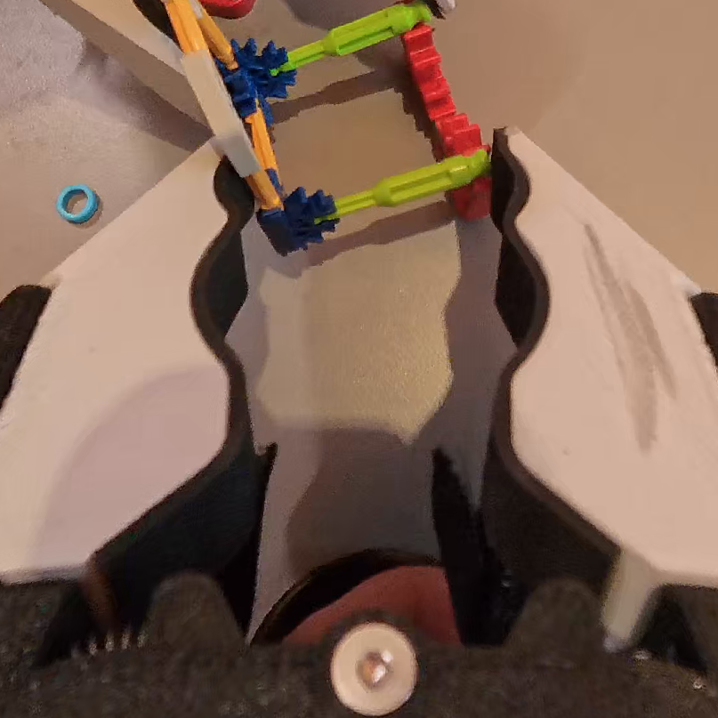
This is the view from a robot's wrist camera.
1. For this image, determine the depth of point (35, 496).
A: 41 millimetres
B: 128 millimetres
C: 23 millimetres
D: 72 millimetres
D
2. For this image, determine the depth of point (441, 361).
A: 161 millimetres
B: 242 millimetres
A
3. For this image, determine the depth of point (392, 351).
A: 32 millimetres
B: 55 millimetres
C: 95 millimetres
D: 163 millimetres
D
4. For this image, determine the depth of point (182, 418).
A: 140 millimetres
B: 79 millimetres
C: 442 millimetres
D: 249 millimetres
B
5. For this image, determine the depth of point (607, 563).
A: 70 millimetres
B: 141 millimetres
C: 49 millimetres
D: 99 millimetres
A
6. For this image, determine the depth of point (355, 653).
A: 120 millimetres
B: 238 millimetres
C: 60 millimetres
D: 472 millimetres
C
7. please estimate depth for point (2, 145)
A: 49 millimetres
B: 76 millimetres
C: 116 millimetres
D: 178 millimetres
D
